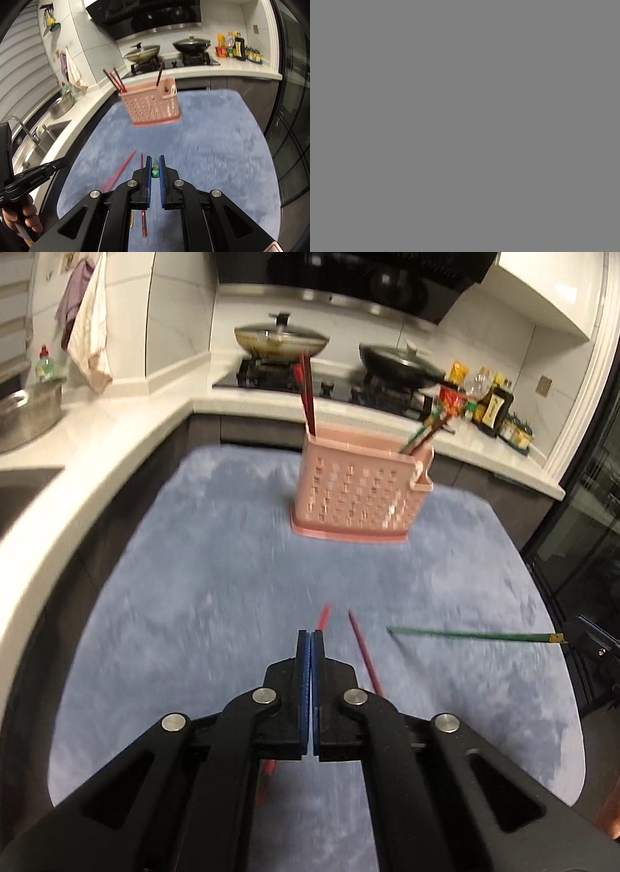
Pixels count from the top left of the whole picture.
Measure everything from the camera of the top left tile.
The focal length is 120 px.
From the lens, point (74, 193) is about thirty centimetres away.
Seen from the camera, point (222, 147) lies at a depth of thirty centimetres.
A straight line from point (186, 132) to point (222, 147) would be thirteen centimetres long.
The depth of point (115, 56) exceeds that of point (245, 74) by forty-eight centimetres.
Looking at point (188, 168) and point (131, 92), the one further back is point (131, 92).
